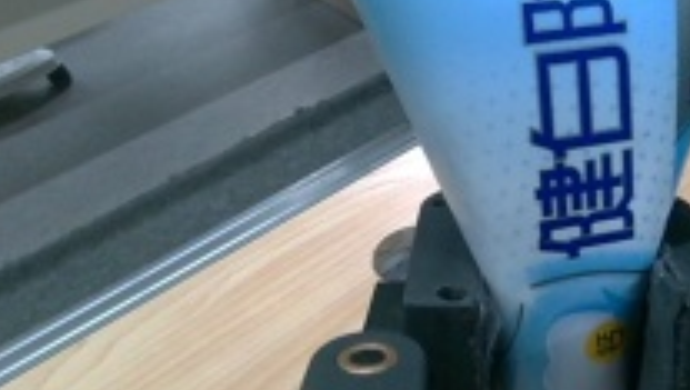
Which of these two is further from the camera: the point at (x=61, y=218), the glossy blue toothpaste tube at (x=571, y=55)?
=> the point at (x=61, y=218)
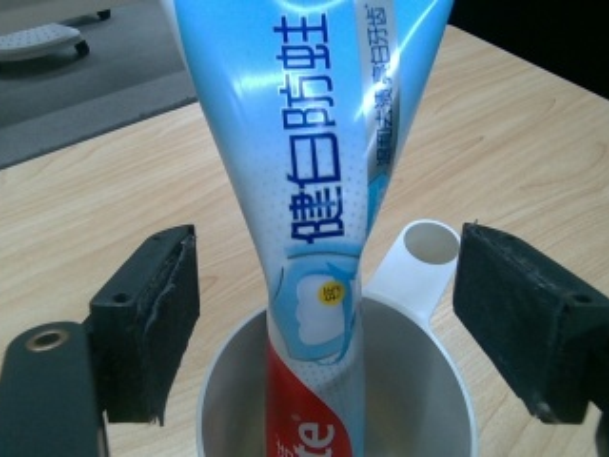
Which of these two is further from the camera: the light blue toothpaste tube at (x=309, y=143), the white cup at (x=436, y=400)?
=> the white cup
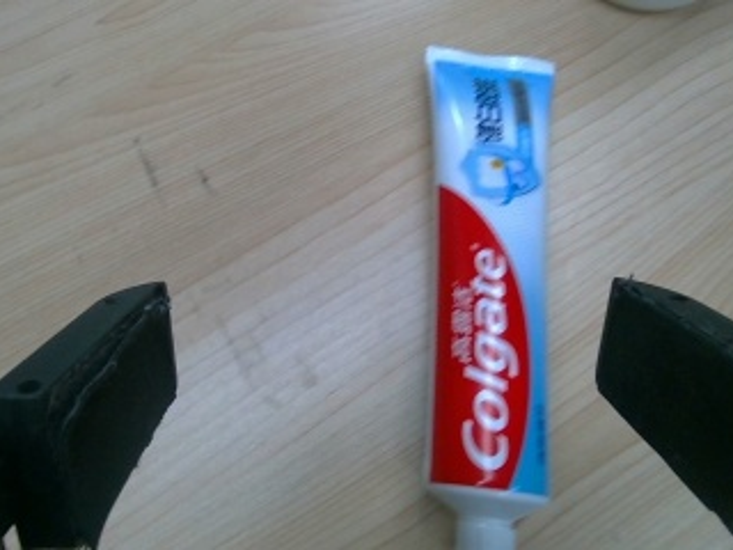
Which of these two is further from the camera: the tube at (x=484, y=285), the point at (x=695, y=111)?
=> the point at (x=695, y=111)
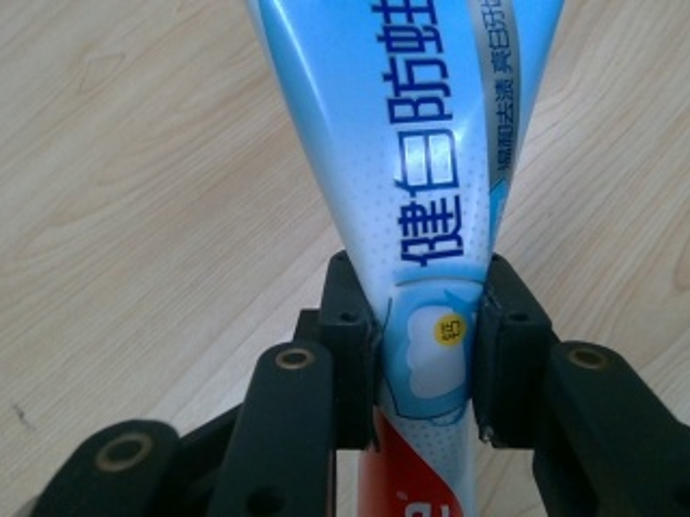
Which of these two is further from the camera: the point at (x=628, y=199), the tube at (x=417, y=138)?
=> the point at (x=628, y=199)
